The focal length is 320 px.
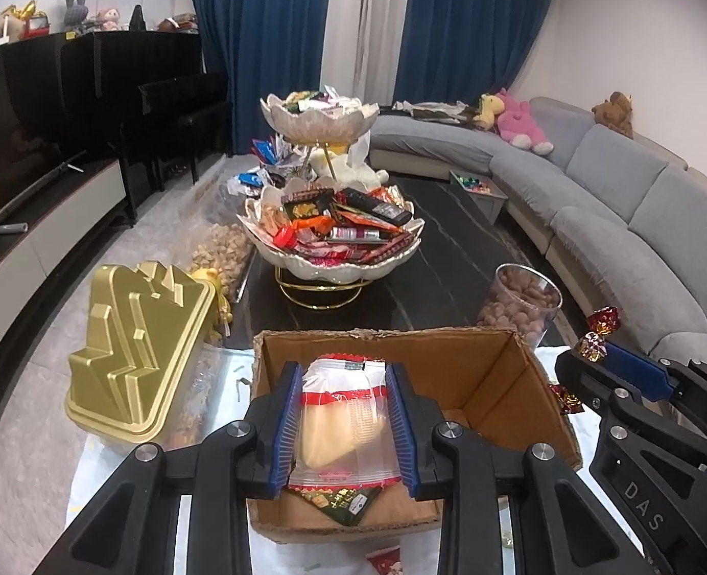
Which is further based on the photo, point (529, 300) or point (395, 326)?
point (395, 326)

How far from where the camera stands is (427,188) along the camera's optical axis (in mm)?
922

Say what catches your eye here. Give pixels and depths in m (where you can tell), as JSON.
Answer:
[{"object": "open cardboard box", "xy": [495, 378], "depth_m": 0.291}, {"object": "red band", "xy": [342, 398]}, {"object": "two-tier bowl stand", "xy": [332, 229], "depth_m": 0.432}, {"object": "gold lidded container", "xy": [142, 352], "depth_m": 0.223}]

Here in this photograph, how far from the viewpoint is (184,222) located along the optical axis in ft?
1.260

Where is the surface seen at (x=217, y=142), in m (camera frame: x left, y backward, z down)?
(1.089, -2.172, -1.177)

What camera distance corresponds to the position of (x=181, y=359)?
0.258 m

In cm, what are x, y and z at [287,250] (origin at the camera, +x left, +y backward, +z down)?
(8.9, -42.0, -5.1)

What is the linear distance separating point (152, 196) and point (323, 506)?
2049mm

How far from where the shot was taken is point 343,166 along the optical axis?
28.59 inches

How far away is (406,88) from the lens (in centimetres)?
210.9

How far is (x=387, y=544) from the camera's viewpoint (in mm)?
229

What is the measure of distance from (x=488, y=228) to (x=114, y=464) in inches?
35.33

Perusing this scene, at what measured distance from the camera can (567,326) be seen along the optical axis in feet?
3.584

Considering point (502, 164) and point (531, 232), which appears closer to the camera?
point (531, 232)

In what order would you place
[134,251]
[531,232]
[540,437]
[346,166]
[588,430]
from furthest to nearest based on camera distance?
[531,232] → [134,251] → [346,166] → [588,430] → [540,437]

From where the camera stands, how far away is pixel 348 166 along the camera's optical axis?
0.722m

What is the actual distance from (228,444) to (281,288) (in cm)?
44.5

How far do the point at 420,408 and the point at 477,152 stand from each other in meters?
1.901
